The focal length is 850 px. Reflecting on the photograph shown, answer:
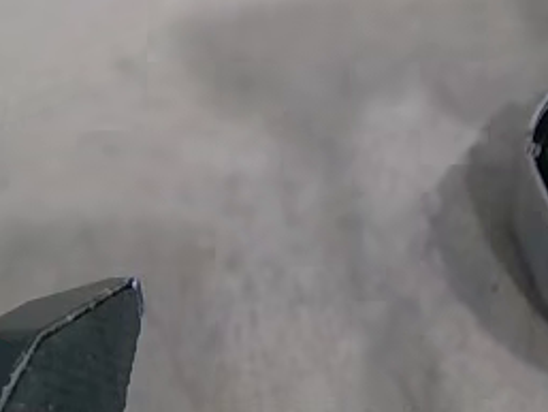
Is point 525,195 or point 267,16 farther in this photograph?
point 267,16

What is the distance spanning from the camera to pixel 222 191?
9.18 inches

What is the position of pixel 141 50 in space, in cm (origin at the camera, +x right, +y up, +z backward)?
(-4.1, 5.0, -27.5)

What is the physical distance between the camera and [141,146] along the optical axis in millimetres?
246

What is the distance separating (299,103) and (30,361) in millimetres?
187

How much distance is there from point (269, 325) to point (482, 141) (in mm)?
87

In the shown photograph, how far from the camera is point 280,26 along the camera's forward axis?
0.921 ft

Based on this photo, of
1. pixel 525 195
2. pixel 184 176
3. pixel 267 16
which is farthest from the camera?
pixel 267 16

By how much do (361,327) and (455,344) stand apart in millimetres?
23

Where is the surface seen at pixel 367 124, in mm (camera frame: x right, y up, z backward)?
(28, 24, -248)

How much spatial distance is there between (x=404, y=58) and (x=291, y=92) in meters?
0.039

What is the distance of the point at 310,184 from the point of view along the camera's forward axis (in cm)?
23.3

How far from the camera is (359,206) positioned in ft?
0.746

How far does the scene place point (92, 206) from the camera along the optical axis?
0.232 m

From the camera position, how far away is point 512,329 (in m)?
0.199

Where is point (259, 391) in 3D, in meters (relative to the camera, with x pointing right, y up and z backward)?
(-0.003, -0.042, -0.191)

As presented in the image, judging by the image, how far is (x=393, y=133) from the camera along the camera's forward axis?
0.245 metres

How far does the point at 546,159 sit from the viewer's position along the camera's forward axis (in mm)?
197

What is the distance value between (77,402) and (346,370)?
115mm

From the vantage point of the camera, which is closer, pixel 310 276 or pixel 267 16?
pixel 310 276

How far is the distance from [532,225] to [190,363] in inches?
3.46

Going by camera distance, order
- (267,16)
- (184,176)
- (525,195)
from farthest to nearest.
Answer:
(267,16), (184,176), (525,195)
